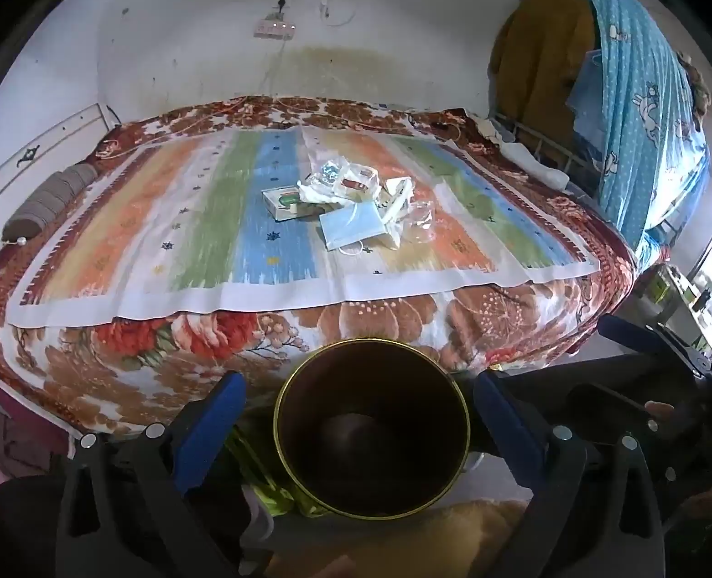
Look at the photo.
Could you tell me how far apart the point at [543, 145] and the point at [298, 314] really are? Answer in a sentence.
Answer: The vector from the point at [543, 145] to the point at [298, 314] has a length of 135.3 cm.
Work out how far the point at [128, 271] is from the camera's viewpoint. Answer in a sentence.
Answer: The point at [128, 271] appears at a camera distance of 33.2 cm.
How far is the pale blue face mask at [351, 229] from me, looking through this camera? Answer in a sentence.
Answer: The camera is separated from the pale blue face mask at [351, 229] by 41.0 cm.
Given the point at [144, 204] and the point at [298, 314], return the one closer to the camera. Answer in a sentence.
Answer: Comparing the point at [144, 204] with the point at [298, 314], the nearer to the camera is the point at [298, 314].
The point at [214, 114] closer than the brown-and-red floral blanket at [402, 323]?
Answer: nope
In three-dimensional space, how far apart are the pale blue face mask at [351, 229] and the brown-and-red floral blanket at [402, 323]? Answer in a sentence.
Answer: A string stretched from the pale blue face mask at [351, 229] to the brown-and-red floral blanket at [402, 323] would measure 15.6 cm.
Which of the two, the point at [456, 253] or the point at [251, 118], is further from the camera? Answer in a sentence.
Answer: In this photo, of the point at [456, 253] and the point at [251, 118], the more distant one is the point at [251, 118].
How far into the scene is the point at [543, 145], counting from the camera? Answer in a sentence.
Answer: The point at [543, 145] lies at roughly 97.9 cm from the camera.
